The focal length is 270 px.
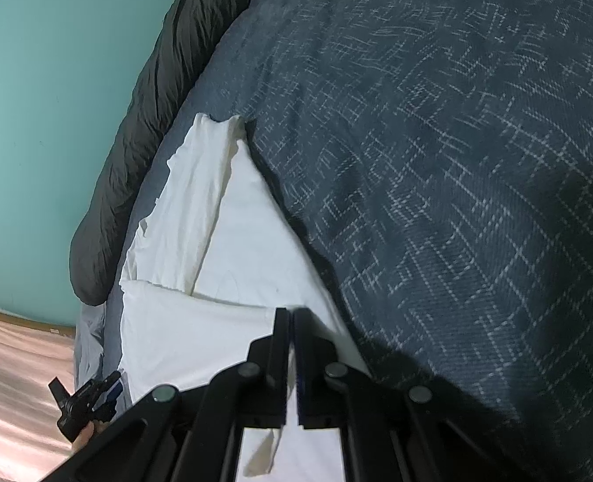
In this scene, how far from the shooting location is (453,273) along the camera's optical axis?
2.95 inches

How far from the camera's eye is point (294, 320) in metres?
0.113

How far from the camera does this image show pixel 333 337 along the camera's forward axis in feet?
0.335

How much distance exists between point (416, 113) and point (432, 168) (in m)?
0.028

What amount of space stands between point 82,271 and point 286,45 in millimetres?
1176

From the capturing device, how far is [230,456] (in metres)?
0.047

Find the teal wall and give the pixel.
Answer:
(49, 77)

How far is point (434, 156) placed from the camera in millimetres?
87

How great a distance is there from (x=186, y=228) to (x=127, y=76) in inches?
36.69

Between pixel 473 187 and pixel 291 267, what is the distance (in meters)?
0.088

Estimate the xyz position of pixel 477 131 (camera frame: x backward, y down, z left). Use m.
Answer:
(-0.073, -0.038, -0.063)

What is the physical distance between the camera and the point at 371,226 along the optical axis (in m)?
0.108

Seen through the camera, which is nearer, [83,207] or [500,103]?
[500,103]

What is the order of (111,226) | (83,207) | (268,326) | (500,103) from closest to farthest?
1. (500,103)
2. (268,326)
3. (111,226)
4. (83,207)

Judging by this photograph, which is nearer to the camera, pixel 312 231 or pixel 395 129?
pixel 395 129

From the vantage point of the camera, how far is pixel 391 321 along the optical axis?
91mm

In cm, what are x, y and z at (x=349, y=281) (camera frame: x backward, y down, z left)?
(-11.2, 1.7, -2.2)

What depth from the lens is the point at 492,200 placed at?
0.216 feet
